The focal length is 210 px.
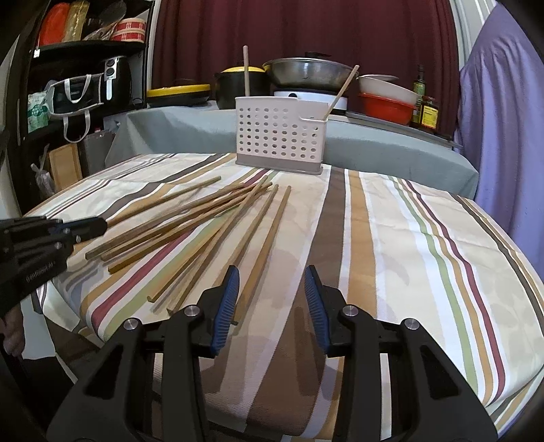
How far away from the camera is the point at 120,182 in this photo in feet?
1.105

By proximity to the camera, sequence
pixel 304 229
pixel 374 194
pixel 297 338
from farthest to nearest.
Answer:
pixel 374 194 → pixel 304 229 → pixel 297 338

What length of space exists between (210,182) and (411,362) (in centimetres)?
34.2

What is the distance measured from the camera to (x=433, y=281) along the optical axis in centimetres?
14.9

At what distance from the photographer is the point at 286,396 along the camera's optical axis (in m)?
0.080

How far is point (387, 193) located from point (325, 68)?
1.348 feet

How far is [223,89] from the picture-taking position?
2.126 ft

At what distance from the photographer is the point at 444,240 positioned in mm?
207

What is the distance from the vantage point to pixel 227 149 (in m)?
0.589

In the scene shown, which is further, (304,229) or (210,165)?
(210,165)

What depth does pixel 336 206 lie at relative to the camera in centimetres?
27.6

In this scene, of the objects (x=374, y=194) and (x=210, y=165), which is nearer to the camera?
(x=374, y=194)

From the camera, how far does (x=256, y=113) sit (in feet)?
1.217

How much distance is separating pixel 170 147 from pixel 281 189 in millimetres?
563

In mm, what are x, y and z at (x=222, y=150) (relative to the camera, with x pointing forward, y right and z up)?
(597, -151, 207)

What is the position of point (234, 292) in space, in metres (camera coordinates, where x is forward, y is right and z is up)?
(0.106, -0.020, -0.039)

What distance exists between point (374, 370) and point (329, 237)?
0.554ft

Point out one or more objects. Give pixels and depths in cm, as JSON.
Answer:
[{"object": "held chopstick", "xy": [163, 199], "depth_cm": 27.0}, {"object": "chopsticks", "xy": [203, 218], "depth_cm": 22.7}, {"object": "holder", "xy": [280, 134], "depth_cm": 37.7}]
